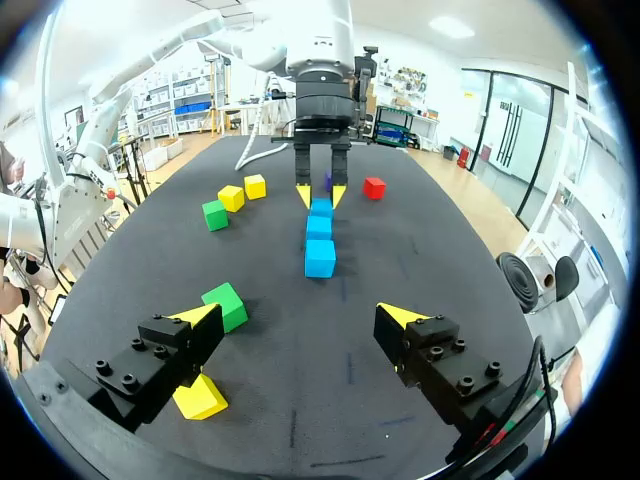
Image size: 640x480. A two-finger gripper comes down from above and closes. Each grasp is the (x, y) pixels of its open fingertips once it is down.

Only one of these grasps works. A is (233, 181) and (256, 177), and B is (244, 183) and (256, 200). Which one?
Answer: B

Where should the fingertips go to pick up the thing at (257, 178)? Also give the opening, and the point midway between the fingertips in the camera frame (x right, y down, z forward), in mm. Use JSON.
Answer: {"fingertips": [[240, 193], [269, 188]], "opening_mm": 53, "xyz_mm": [-89, -73, 358]}

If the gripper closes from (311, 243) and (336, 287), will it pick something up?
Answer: Yes

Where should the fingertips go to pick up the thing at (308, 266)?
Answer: [[295, 262], [341, 264]]

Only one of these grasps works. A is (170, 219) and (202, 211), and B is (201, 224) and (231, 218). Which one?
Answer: B

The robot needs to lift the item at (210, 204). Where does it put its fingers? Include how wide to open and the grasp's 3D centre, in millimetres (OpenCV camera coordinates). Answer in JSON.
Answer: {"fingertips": [[200, 225], [232, 214]], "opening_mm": 51, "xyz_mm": [-131, -18, 289]}

